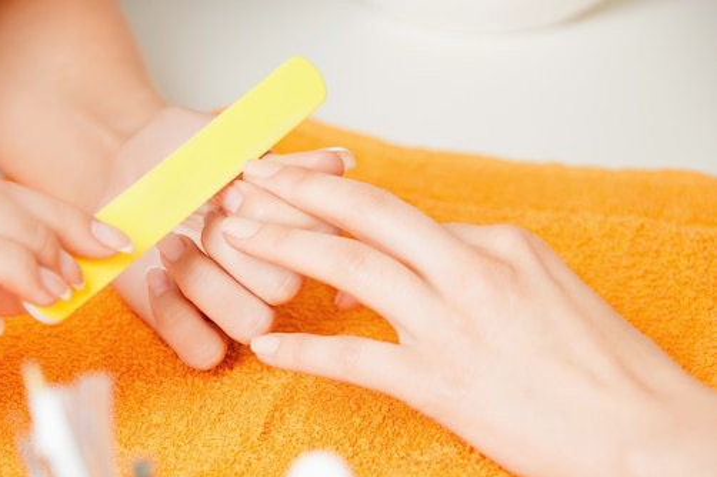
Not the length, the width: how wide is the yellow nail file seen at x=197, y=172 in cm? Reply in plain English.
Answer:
Just about 2.4cm.
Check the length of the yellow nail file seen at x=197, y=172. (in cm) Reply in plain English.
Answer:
Somewhere around 16.0cm.
